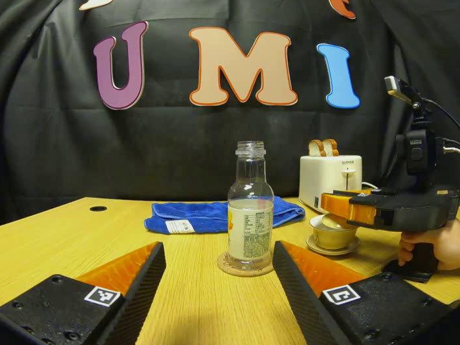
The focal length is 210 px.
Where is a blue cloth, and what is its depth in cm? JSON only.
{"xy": [206, 214], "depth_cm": 49.3}
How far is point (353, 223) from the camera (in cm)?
23.0
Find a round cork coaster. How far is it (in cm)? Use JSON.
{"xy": [223, 262], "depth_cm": 27.8}
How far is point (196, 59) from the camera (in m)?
0.608
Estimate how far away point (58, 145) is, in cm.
60.6
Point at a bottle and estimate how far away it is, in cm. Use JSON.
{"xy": [249, 194], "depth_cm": 23.9}
